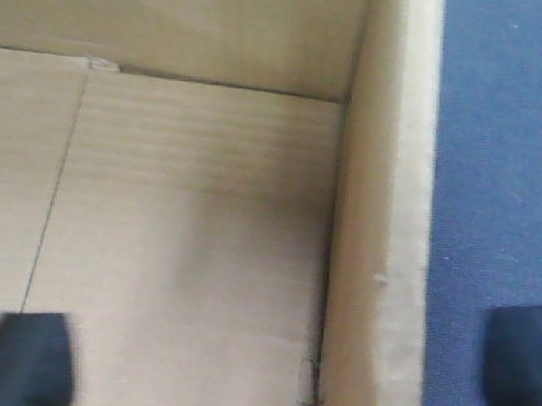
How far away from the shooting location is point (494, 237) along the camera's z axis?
333mm

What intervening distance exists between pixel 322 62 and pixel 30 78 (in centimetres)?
15.6

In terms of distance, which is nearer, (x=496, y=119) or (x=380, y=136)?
(x=380, y=136)

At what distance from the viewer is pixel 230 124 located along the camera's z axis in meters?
0.333

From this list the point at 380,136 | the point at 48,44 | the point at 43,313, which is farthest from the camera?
the point at 48,44

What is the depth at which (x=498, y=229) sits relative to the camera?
0.335 metres

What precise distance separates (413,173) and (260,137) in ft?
0.724

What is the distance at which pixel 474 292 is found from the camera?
32.5 cm

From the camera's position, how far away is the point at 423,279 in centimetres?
11.6

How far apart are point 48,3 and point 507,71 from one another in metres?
0.247

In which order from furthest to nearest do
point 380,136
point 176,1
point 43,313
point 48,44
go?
point 48,44
point 176,1
point 380,136
point 43,313

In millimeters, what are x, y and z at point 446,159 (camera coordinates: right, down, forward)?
(95, -24, 346)

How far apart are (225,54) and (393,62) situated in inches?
7.92

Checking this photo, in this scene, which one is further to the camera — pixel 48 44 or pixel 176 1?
pixel 48 44

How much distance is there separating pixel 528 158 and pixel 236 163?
15.8 centimetres

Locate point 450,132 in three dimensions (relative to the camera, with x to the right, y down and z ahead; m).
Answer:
(0.099, -0.039, 0.351)

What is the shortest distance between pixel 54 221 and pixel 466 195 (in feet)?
0.696

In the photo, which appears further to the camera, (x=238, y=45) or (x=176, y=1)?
(x=238, y=45)

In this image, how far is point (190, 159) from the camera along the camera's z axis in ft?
1.075

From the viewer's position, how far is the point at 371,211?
0.129 metres

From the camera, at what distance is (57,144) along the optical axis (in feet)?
1.083

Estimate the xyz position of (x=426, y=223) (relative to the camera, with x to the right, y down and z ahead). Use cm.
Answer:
(2.9, 0.4, 12.1)

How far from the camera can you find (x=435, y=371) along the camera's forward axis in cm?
31.4
